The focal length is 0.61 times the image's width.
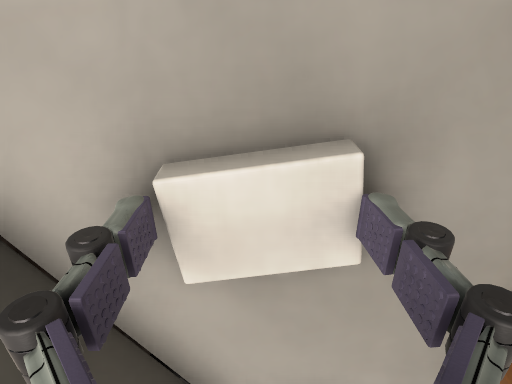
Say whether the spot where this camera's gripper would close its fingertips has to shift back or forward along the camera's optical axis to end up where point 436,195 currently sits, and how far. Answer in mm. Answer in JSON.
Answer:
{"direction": "forward", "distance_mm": 22}

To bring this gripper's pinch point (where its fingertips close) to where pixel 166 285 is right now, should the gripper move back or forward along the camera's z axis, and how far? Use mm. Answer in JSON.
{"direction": "forward", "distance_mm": 47}

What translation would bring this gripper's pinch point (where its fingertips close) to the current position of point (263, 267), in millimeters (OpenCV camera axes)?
(2, 24, 16)

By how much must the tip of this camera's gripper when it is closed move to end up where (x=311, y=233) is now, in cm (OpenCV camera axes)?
(2.4, 0.6, 0.7)

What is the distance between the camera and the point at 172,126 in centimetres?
14.2

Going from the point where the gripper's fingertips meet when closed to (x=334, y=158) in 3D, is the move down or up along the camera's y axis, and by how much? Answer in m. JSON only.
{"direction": "up", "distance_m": 0.027}

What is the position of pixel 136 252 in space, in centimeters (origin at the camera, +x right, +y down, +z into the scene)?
(-4.6, 2.3, 12.2)

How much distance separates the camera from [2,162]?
14.9 centimetres

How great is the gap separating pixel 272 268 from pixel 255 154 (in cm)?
5.7

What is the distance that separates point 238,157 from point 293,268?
6.1 centimetres

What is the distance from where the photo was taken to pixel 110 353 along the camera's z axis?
0.190 m

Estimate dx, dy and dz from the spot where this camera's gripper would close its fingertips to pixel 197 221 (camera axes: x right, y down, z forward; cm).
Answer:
(-2.8, 0.0, 0.3)

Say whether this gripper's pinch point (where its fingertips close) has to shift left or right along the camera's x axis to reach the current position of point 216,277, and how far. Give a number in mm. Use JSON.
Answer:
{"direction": "left", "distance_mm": 21}

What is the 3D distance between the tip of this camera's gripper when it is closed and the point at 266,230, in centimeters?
0.8

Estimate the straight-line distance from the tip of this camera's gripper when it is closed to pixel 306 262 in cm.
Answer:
3.5

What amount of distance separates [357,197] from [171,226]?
3.31 inches

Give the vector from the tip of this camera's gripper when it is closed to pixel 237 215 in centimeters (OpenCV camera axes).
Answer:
(-1.0, -0.2, 0.2)

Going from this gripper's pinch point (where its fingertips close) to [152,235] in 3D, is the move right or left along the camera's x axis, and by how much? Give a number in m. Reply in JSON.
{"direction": "left", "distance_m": 0.048}

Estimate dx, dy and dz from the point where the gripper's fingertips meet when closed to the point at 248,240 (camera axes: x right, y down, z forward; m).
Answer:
(-0.005, 0.010, 0.008)

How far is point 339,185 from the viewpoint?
0.135m
